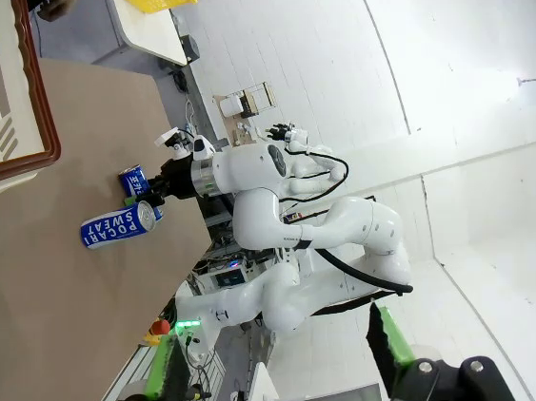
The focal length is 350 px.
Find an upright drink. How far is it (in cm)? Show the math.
Location: (117, 226)
Endpoints: (116, 210), (126, 238)
Size in pixels = √((126 − 116)² + (238 − 210)²) = 30 px
Physical size ≈ 4.9 cm
Depth = focal length × physical size ÷ size in pixels = 350 × 4.9 ÷ 30 = 57.2 cm
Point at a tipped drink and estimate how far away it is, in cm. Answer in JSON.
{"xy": [133, 180], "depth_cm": 71.7}
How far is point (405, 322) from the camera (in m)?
3.717
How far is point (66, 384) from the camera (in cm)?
42.4
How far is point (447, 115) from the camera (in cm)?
364.8
